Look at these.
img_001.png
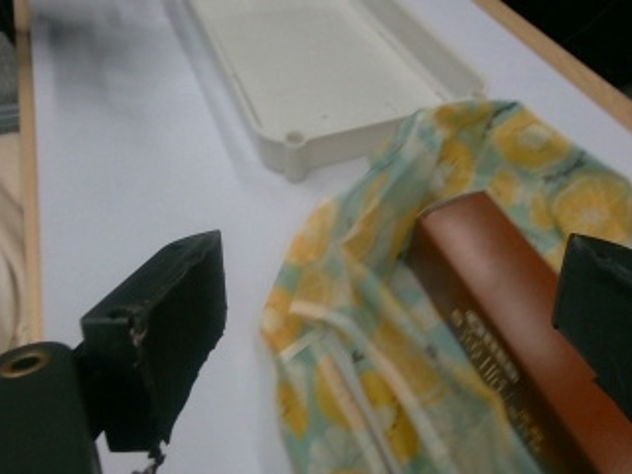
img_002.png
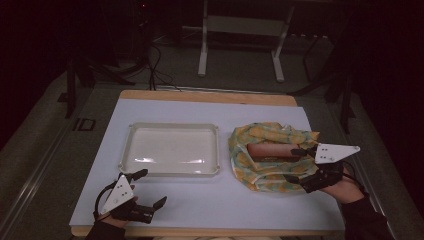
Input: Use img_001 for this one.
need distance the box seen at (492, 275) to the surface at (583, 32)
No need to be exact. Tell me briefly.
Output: I get 163 cm.
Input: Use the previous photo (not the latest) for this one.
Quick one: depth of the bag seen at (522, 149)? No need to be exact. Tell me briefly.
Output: It's about 27 cm away.
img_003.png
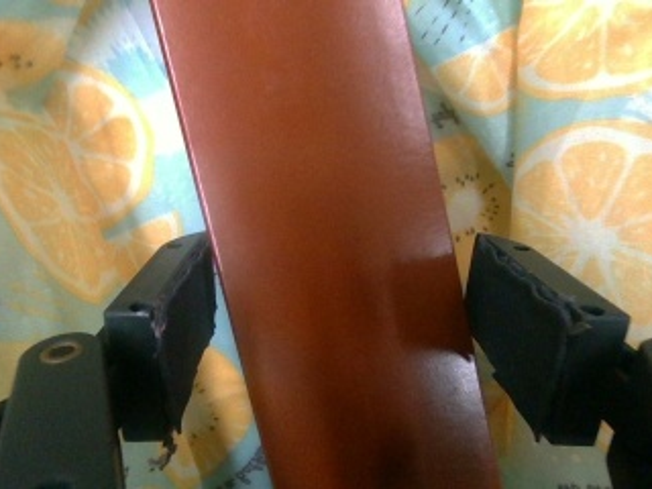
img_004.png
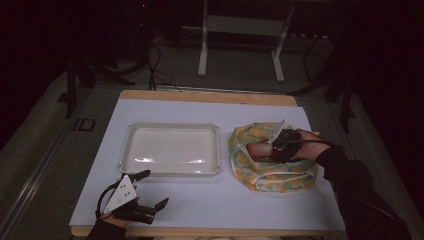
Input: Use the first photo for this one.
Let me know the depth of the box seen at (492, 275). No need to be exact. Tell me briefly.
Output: Depth: 22 cm.
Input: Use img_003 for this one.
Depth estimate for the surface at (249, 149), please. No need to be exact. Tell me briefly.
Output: 8 cm or so.
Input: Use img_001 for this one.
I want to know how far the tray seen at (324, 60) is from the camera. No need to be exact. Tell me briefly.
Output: Around 43 cm.
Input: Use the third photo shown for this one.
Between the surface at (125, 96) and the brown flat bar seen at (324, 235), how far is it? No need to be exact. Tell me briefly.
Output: Around 8 cm.
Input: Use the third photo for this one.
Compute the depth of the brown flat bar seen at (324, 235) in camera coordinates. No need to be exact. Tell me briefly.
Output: It's 9 cm away.
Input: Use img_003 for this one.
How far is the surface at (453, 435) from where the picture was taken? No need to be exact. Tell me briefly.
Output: Depth: 9 cm.
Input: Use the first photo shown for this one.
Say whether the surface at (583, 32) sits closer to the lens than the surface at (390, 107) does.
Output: No
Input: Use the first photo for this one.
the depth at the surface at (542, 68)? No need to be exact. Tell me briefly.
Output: Depth: 45 cm.
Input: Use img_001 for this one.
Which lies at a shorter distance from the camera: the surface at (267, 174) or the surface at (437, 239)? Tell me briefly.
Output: Should be the surface at (437, 239).
